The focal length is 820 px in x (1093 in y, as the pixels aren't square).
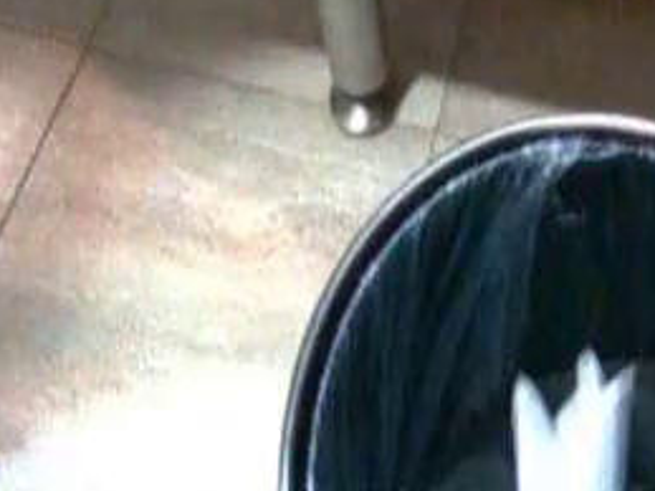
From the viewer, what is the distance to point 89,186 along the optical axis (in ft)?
2.35

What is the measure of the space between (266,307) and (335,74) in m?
0.15

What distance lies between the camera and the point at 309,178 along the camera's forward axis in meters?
0.69

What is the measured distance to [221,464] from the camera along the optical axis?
600mm

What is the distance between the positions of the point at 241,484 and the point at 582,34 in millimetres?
405

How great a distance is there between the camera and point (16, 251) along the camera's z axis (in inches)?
27.63

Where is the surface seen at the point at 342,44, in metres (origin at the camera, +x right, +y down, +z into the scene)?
(0.015, -0.115, 0.657)

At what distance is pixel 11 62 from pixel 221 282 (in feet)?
0.84

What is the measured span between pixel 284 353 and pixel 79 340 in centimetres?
14.9

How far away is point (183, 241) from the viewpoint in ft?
2.24

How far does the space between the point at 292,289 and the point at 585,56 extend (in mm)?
294

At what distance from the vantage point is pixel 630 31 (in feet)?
2.31

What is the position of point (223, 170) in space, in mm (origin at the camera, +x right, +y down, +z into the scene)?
(-78, -44, 705)

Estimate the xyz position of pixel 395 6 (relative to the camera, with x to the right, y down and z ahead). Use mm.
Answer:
(63, -159, 751)

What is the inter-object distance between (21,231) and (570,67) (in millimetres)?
451

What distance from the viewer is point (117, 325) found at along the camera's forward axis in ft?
2.17

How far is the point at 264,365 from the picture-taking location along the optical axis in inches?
24.65

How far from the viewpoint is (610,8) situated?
0.72 metres
